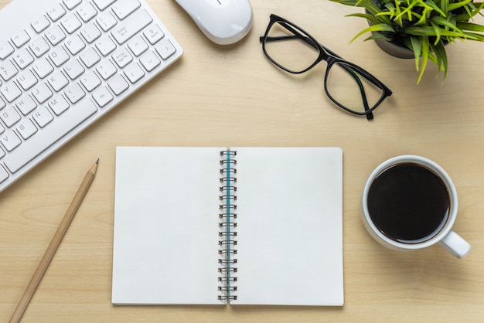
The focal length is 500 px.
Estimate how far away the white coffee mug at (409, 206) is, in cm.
62.7
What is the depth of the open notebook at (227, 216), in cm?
68.8
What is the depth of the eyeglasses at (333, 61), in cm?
70.4
